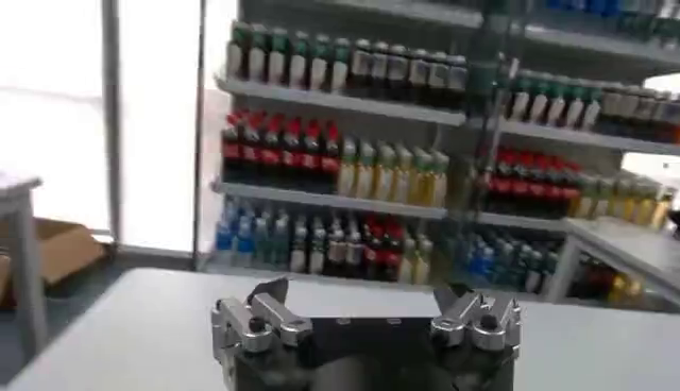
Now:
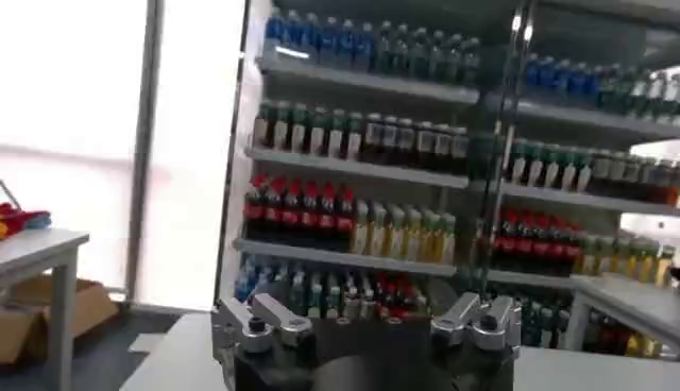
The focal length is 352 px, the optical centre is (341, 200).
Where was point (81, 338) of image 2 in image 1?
[66, 280]
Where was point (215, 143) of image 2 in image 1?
[190, 76]
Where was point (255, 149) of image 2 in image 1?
[229, 80]
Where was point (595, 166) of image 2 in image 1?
[604, 101]
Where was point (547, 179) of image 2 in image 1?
[551, 115]
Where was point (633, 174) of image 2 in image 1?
[646, 111]
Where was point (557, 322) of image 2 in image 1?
[546, 264]
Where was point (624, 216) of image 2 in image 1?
[627, 155]
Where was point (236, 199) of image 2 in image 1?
[210, 138]
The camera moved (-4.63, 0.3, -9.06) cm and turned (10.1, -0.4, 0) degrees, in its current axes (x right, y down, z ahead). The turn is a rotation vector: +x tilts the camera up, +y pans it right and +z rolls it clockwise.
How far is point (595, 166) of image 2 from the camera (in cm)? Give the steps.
Same point in image 1: (604, 101)
Lens distortion: small
With the camera's turn undone = (604, 101) rotated by (-10.1, 0.4, 0) degrees = (599, 165)
Disparity in x = 599 - 595 = 4 px, too small to triangulate
Depth by eye ≈ 146.7 cm
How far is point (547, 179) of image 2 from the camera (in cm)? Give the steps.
Same point in image 1: (551, 115)
Lens distortion: small
With the camera's turn undone = (551, 115) rotated by (-10.1, 0.4, 0) degrees = (549, 178)
Disparity in x = 549 - 547 = 2 px, too small to triangulate
Depth by eye ≈ 145.4 cm
